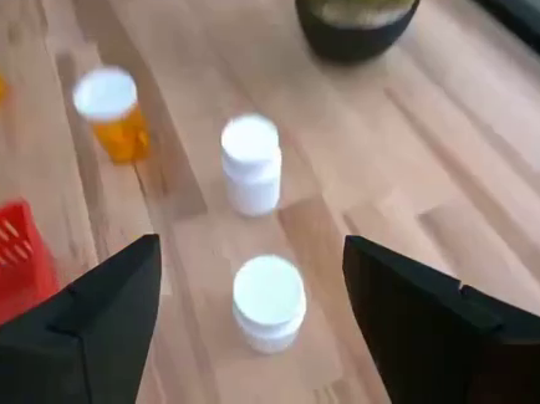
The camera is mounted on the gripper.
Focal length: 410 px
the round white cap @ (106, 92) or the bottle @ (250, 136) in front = The bottle.
